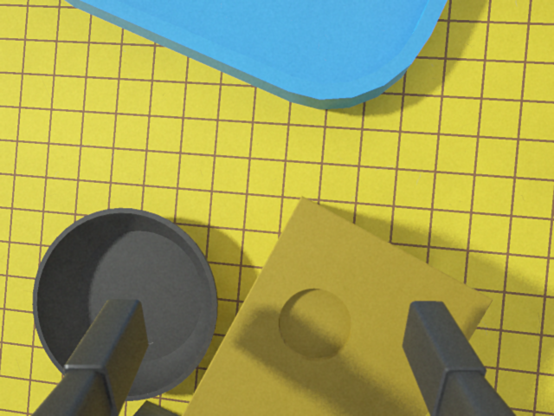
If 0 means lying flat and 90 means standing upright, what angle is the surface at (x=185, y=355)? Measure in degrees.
53 deg.

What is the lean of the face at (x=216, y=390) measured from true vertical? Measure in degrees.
90 deg.

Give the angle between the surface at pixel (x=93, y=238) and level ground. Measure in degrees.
49 deg.

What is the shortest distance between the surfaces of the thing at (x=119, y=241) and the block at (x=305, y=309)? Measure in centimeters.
0.6 cm.

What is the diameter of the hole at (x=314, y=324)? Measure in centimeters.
2.7 cm.

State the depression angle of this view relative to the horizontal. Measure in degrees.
84 deg.

